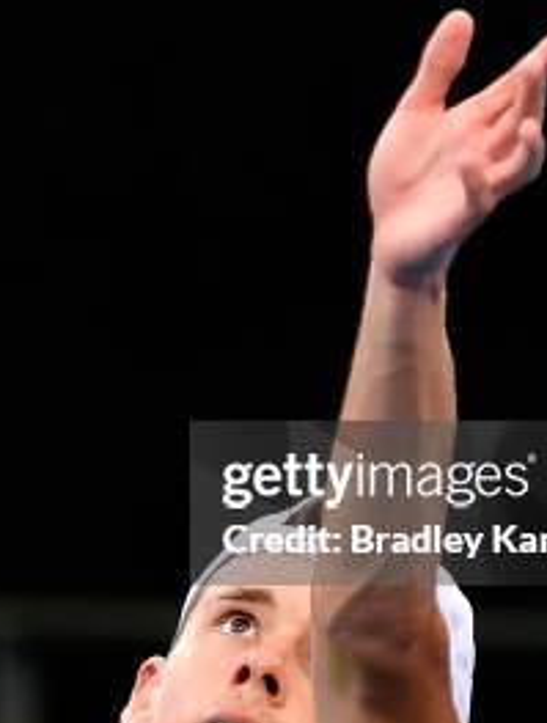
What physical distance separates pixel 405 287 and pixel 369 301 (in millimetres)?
132

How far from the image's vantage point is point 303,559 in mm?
10532

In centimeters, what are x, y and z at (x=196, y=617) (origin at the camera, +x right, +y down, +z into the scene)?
(-12, 39, 1067)

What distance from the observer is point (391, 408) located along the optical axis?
8457mm

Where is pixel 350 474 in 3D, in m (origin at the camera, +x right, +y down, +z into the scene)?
(0.09, 0.14, 8.50)

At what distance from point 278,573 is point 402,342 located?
2.11m

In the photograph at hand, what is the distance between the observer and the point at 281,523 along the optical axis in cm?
1073

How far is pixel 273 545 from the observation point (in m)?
10.6

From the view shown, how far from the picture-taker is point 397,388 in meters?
8.46

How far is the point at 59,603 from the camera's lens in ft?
71.9

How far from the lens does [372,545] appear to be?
336 inches

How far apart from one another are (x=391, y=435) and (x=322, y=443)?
24.0 feet

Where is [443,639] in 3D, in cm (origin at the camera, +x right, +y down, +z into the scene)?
(21, 34, 870)

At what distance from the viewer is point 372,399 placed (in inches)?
334

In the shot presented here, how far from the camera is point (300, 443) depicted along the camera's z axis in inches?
616
